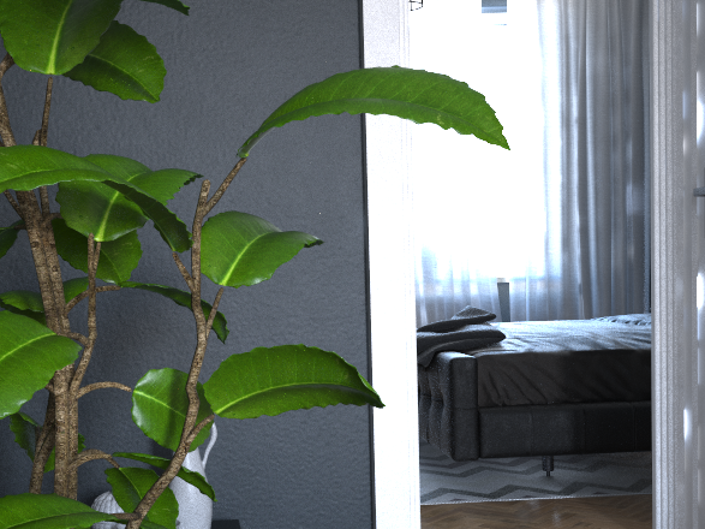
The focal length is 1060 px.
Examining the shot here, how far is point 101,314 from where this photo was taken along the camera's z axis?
2.24 metres

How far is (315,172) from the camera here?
2312mm

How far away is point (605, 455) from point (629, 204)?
259 cm

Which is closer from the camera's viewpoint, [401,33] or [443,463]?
[401,33]

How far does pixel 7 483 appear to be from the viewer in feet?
7.21

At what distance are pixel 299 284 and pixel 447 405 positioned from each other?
2.00m

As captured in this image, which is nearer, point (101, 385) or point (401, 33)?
point (101, 385)

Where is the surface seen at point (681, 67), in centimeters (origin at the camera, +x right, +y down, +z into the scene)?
(99, -59, 340)

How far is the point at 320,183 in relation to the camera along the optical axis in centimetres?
231

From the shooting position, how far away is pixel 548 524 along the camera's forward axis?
373 centimetres

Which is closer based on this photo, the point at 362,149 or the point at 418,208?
the point at 362,149

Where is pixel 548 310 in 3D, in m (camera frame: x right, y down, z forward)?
(1.27, 0.31, 7.11)

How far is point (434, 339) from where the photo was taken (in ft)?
14.6

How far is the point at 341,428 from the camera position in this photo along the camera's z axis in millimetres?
2314

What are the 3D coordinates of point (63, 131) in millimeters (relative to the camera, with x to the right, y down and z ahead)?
(-609, -280, 2227)

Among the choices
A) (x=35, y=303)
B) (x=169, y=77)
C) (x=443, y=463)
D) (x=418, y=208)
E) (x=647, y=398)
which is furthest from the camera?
(x=418, y=208)

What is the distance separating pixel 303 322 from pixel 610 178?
521 centimetres

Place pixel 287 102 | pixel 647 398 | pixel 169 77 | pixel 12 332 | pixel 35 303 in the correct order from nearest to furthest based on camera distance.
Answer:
pixel 12 332
pixel 287 102
pixel 35 303
pixel 169 77
pixel 647 398

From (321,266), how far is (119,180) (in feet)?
4.33

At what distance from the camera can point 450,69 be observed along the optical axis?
7.01 m

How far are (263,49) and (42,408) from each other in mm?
896

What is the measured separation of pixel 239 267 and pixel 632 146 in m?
6.29

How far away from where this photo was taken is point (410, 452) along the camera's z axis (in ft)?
7.59
